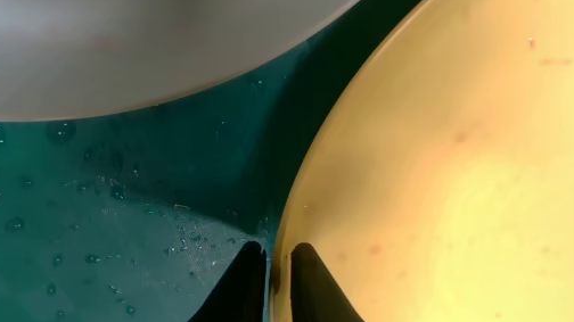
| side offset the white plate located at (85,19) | left: 1.6 in |
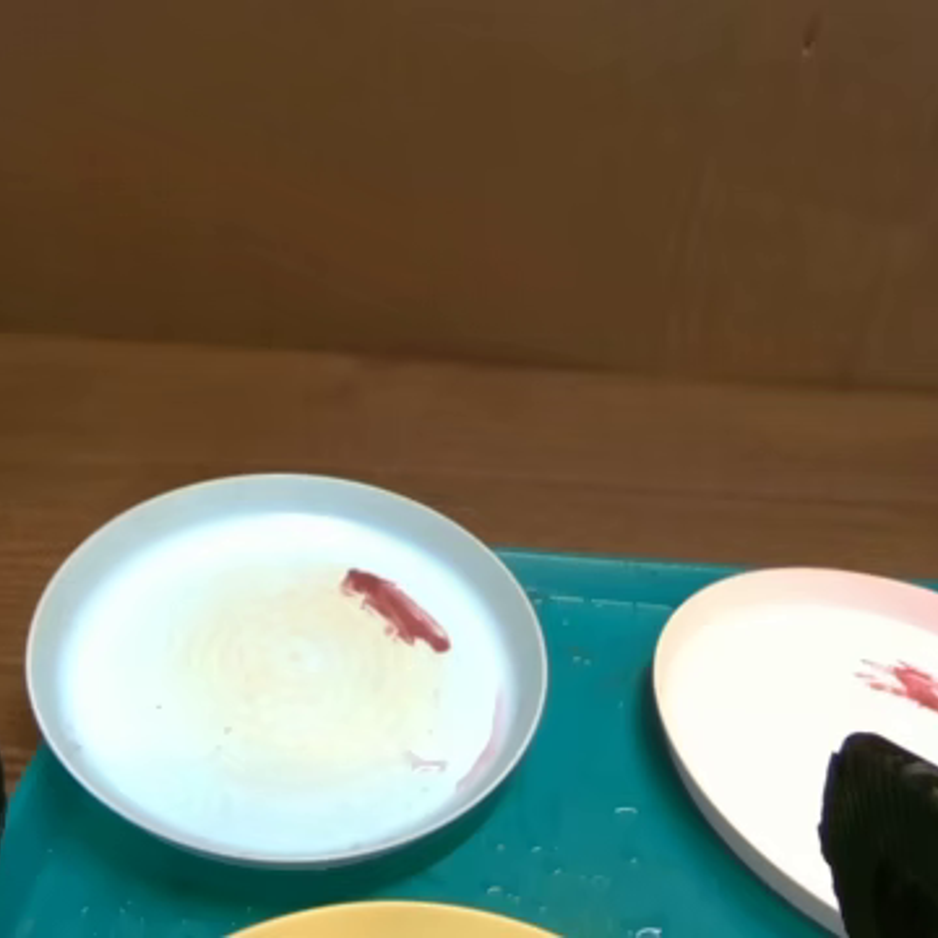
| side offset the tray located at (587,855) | right: 2.2 in |
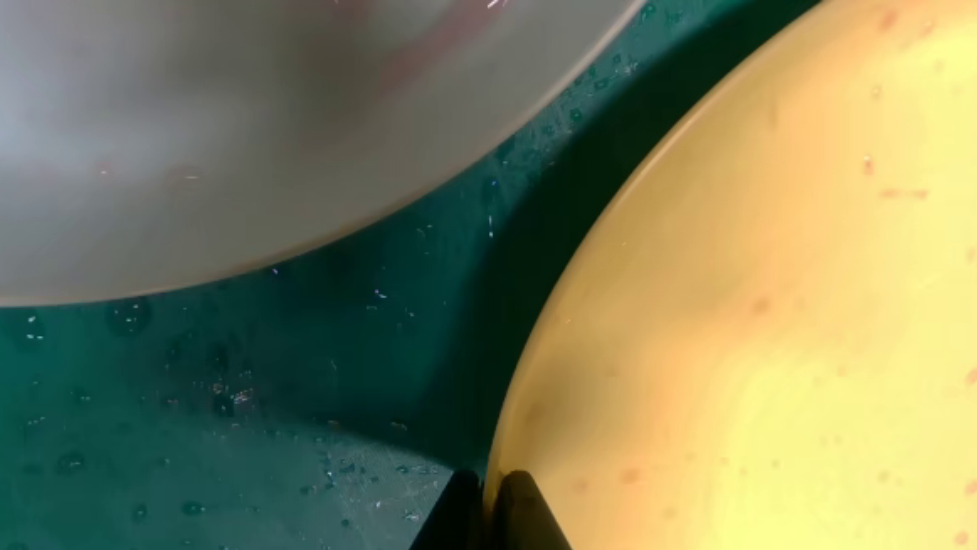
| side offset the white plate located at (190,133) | left: 1.7 in |
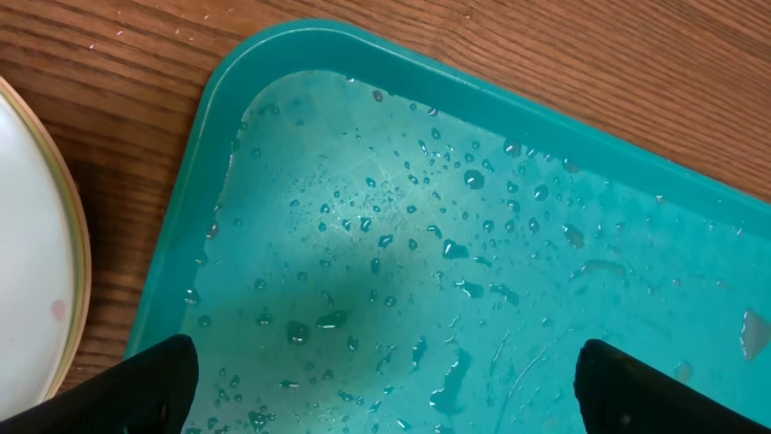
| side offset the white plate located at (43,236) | left: 4.5 in |
